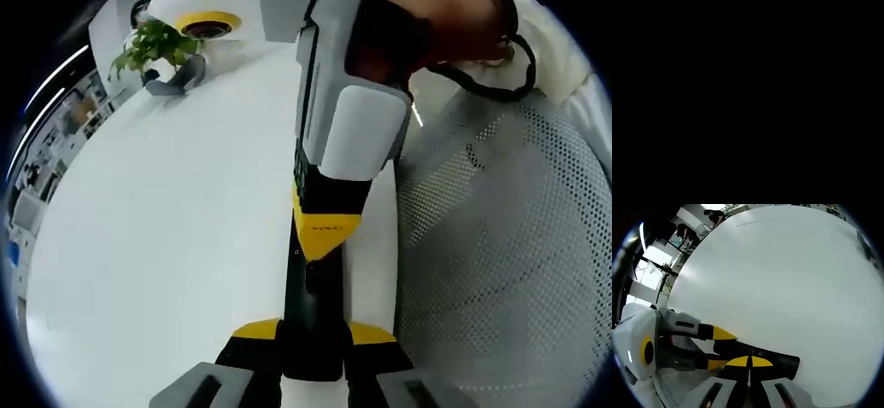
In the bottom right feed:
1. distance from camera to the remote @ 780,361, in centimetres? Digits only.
10.8
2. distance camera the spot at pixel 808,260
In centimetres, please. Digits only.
13.0
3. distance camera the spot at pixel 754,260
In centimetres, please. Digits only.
18.6
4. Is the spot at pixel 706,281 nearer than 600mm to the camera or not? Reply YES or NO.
YES.
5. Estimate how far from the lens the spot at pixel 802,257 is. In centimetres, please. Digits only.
13.6
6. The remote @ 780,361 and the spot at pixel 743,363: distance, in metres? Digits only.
0.057
